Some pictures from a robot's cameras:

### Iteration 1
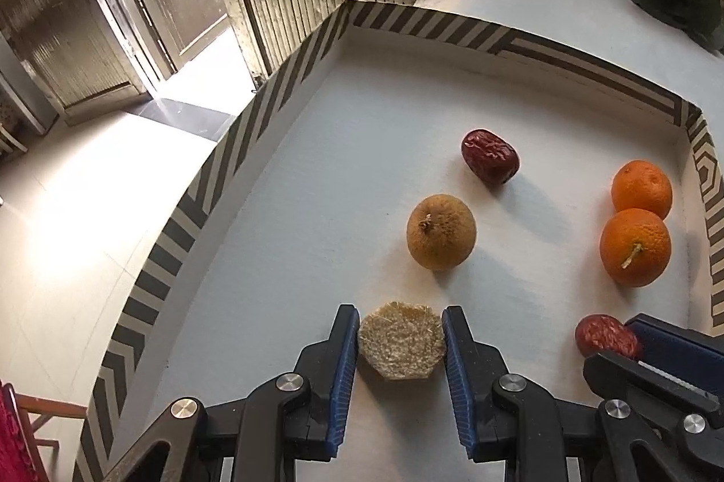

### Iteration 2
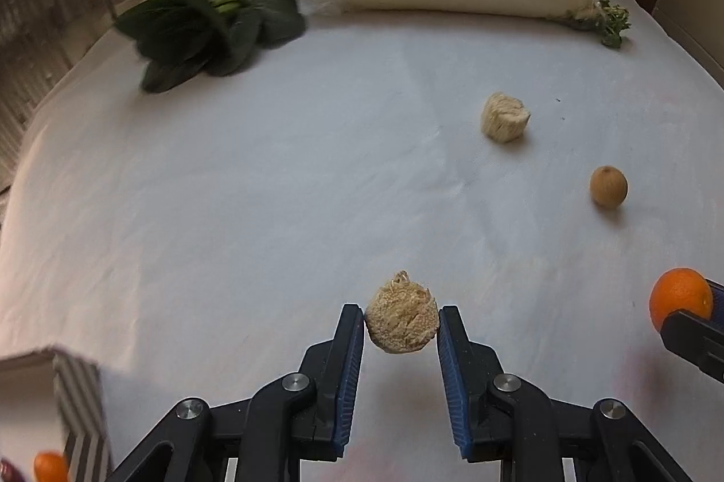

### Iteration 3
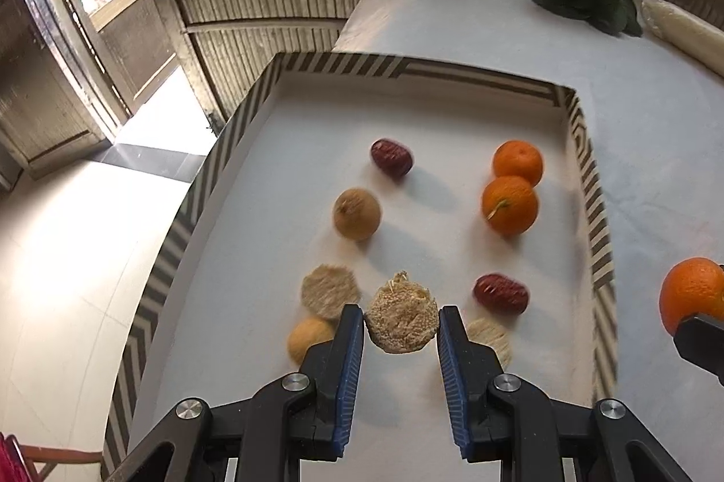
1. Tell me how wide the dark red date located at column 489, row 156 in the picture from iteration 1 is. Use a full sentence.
To grasp the dark red date located at column 489, row 156 in the picture from iteration 1, the gripper must open about 0.027 m.
